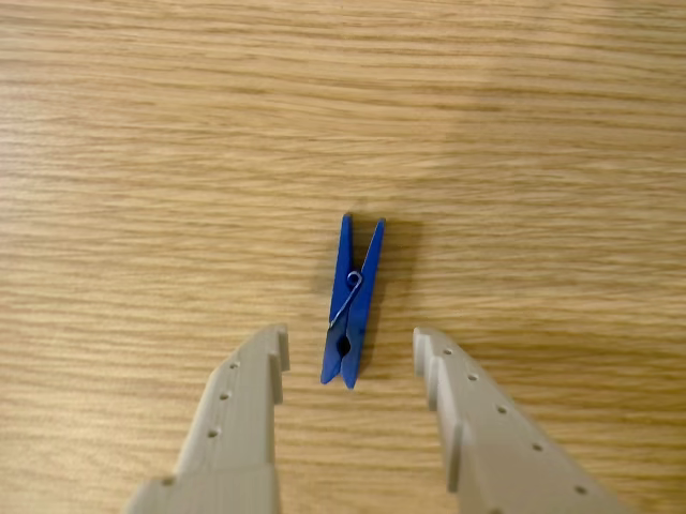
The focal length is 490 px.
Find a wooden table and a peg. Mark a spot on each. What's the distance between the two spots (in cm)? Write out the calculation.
Wooden table: pixel (161, 161), depth ≈ 12.6 cm
Peg: pixel (354, 303), depth ≈ 12.5 cm
Offset across the image ≈ 6.5 cm
Depth offset = 12.6 − 12.5 = 0.1 cm
Distance = √(offset across the image² + depth offset²) = √(6.5² + 0.1²) = 6.5 cm
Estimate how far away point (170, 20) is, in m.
0.119
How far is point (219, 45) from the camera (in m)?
0.120
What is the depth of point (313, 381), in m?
0.134
